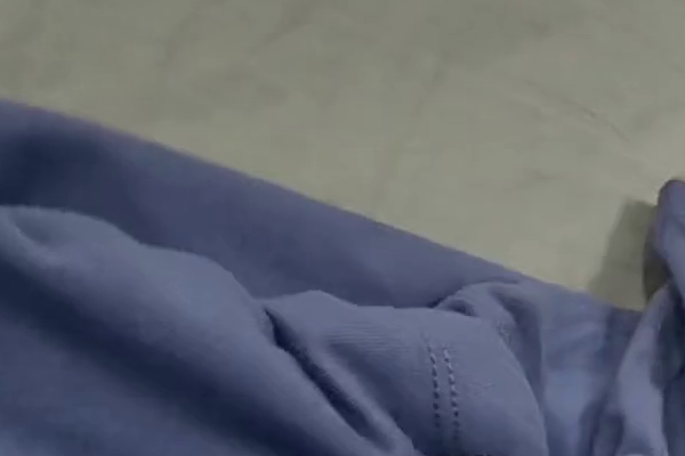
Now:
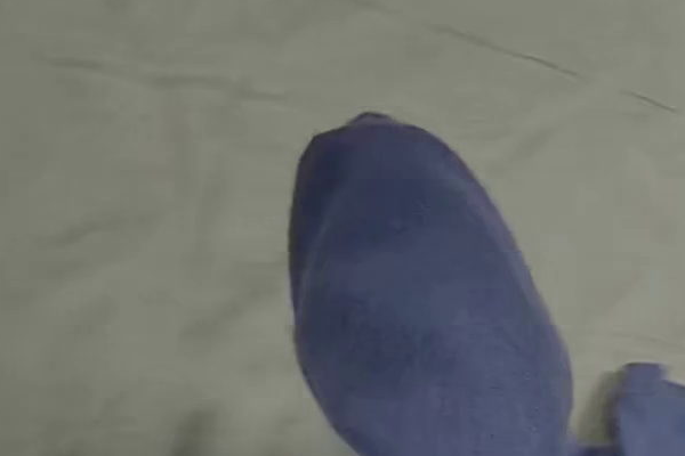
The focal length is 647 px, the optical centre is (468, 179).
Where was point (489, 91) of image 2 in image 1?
out of view
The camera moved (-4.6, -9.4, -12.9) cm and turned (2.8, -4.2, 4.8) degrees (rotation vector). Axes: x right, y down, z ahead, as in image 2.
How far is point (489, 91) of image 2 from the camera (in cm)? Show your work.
Same point in image 1: out of view, so can't triangulate
Depth by eye ≈ 35.8 cm
